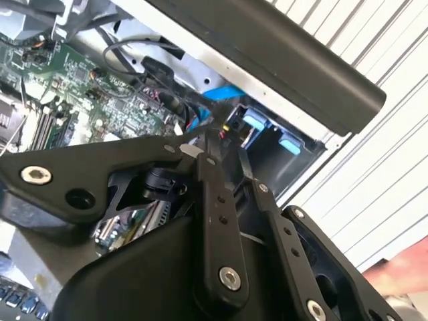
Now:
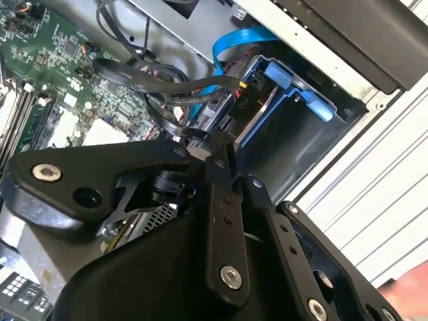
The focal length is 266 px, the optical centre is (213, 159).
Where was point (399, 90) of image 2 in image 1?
[351, 133]
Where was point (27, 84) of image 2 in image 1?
[45, 107]
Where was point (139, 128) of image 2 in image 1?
hidden
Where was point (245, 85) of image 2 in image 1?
[228, 128]
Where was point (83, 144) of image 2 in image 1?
hidden
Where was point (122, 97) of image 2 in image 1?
[128, 114]
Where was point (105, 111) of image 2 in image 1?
[115, 126]
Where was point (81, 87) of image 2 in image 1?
[92, 107]
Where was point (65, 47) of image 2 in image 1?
[76, 72]
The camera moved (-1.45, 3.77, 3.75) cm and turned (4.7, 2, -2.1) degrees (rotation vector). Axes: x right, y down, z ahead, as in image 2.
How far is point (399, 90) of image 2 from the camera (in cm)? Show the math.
Match in image 1: (351, 133)
Lens distortion: small
Without the rotation = (351, 133) rotated by (-4.7, -2, 2.1) degrees = (339, 160)
Shift in y = 160 − 90 = 70 px
Pixels from centre = 160 − 159 = 1 px
Depth = (focal length × move down − pixels from centre × move ahead) ÷ shift = (266 × 3.77 − 1 × 3.75) ÷ 70 = (1002.82 − 3.75) ÷ 70 = 999.07 ÷ 70 = 14.3 cm
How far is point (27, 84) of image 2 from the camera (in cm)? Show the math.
Match in image 1: (45, 107)
Lens distortion: small
Without the rotation = (45, 107) rotated by (-4.7, -2, 2.1) degrees = (36, 122)
Shift in y = 122 − 84 = 38 px
Pixels from centre = 122 − 159 = -37 px
Depth = (focal length × move down − pixels from centre × move ahead) ÷ shift = (266 × 3.77 − (-37) × 3.75) ÷ 38 = (1002.82 − (-138.75)) ÷ 38 = 1141.57 ÷ 38 = 30.0 cm
